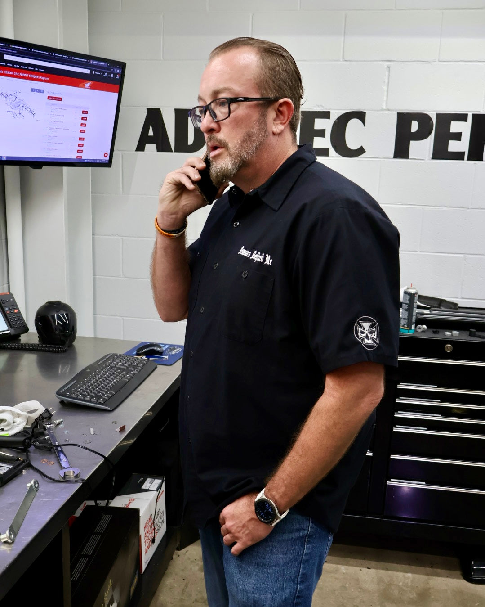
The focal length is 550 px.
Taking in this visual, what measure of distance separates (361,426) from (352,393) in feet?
0.28

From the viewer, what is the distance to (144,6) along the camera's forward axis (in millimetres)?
2639

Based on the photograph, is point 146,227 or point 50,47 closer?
point 50,47

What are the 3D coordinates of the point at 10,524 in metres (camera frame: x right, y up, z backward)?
(-0.44, -0.42, -1.05)

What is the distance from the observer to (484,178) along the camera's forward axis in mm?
2545

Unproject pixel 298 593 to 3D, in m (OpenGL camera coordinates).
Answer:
(0.12, -0.60, -1.13)

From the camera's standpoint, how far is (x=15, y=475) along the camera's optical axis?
1.22 meters

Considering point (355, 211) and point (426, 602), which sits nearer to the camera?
point (355, 211)

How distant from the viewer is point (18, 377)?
1.80 metres

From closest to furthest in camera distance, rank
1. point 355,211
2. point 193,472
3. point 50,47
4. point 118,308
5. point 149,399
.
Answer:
point 355,211 < point 193,472 < point 149,399 < point 50,47 < point 118,308

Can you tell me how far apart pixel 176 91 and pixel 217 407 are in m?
1.99

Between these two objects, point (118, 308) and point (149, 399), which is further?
point (118, 308)

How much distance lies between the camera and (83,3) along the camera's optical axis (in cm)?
262

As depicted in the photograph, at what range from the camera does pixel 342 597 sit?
7.07ft

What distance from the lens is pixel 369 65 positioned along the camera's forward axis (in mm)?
2531

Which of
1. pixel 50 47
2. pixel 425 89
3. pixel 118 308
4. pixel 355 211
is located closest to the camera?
pixel 355 211

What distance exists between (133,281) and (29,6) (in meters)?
1.35

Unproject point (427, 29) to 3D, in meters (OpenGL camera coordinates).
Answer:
(0.83, 1.23, -2.46)

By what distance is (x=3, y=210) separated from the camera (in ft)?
8.28

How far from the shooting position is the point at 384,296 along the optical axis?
1009mm

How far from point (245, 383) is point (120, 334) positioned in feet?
6.59

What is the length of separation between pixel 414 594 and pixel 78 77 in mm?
2478

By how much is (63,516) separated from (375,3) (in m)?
2.44
